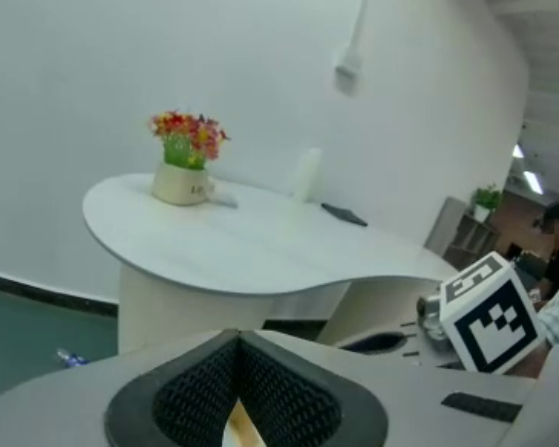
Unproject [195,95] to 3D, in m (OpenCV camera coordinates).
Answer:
(-0.264, -0.426, 0.669)

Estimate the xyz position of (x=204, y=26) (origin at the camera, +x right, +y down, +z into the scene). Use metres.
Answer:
(-0.215, -0.643, 0.588)

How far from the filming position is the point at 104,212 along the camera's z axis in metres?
0.310

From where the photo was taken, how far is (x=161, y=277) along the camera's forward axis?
0.795ft

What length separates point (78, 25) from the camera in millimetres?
422

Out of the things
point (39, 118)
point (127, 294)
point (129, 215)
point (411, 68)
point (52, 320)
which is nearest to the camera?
point (129, 215)

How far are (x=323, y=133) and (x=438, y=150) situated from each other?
0.763 meters

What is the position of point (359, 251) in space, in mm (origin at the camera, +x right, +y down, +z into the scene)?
(206, 72, 600)

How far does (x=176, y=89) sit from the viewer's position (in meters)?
0.639

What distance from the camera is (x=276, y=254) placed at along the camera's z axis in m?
0.411

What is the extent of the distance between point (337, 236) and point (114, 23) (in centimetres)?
95.7

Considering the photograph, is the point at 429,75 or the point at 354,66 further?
the point at 429,75

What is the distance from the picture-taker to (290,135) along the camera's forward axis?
84.5cm

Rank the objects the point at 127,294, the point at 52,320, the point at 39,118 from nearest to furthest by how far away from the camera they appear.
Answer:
the point at 127,294
the point at 39,118
the point at 52,320

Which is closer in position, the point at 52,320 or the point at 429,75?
the point at 52,320

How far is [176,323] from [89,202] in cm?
26.6

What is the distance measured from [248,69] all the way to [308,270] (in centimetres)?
68.9

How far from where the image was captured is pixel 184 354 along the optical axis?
0.255ft

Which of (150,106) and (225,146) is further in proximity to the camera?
(225,146)

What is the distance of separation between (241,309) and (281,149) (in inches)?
25.33

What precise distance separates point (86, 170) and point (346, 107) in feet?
3.316

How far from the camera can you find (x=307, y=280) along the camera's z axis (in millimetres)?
361

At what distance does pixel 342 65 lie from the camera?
2.555 feet
